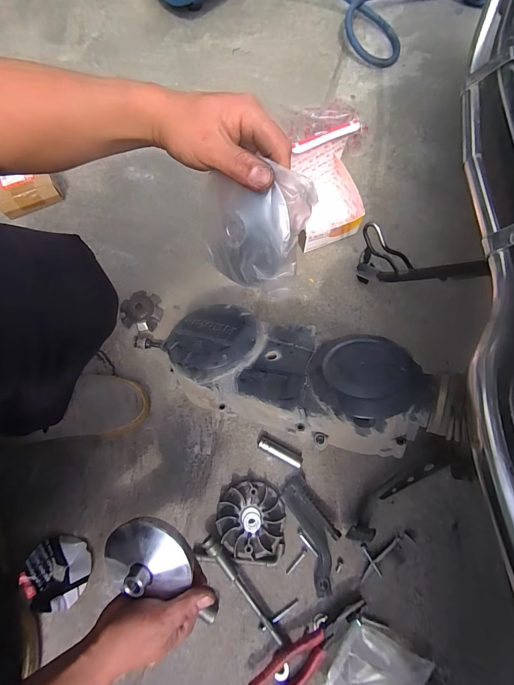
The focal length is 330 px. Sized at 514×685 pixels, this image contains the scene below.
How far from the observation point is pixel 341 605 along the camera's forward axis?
1.602 feet

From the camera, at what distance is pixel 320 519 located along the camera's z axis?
0.51m

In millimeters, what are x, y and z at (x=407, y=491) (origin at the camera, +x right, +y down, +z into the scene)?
(249, 247, 540)

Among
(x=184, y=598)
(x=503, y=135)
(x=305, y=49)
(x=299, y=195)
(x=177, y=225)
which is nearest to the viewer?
(x=299, y=195)

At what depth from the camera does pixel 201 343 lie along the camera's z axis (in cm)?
46.9

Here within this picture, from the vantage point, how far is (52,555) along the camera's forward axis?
0.51 meters

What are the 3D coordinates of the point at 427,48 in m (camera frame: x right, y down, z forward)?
(0.431, -0.741, 0.824)

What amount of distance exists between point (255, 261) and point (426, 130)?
726mm

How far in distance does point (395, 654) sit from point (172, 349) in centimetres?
53.3

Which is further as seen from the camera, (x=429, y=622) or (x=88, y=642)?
(x=429, y=622)

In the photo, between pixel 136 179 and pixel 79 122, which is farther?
pixel 136 179

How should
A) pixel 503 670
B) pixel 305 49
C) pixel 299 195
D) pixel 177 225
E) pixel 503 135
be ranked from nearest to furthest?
pixel 299 195 < pixel 503 135 < pixel 503 670 < pixel 177 225 < pixel 305 49

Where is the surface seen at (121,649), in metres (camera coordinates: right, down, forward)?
(-0.134, 0.304, 0.323)

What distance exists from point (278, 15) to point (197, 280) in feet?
2.51

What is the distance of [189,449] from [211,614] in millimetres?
234

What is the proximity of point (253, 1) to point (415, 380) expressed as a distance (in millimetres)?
1073

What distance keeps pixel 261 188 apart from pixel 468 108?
1.218ft

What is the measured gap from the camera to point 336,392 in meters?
0.39

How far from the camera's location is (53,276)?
28.0 cm

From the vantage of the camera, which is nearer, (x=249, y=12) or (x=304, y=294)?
(x=304, y=294)

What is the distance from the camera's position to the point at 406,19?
849 mm

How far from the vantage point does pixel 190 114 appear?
0.27 m

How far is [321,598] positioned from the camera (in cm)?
49.1
